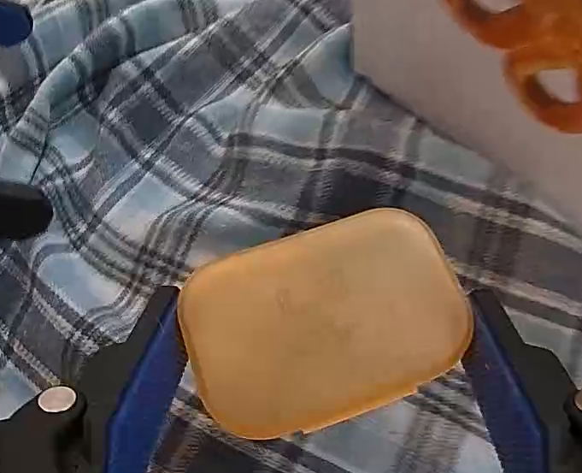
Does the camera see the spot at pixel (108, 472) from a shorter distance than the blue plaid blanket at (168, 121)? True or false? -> True.
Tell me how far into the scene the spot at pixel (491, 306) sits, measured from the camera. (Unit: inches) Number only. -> 4
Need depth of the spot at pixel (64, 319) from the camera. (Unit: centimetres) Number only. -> 15
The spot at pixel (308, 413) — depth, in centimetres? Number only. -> 11
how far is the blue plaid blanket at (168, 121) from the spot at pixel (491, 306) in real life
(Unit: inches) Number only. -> 6
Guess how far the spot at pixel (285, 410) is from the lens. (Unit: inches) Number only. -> 4
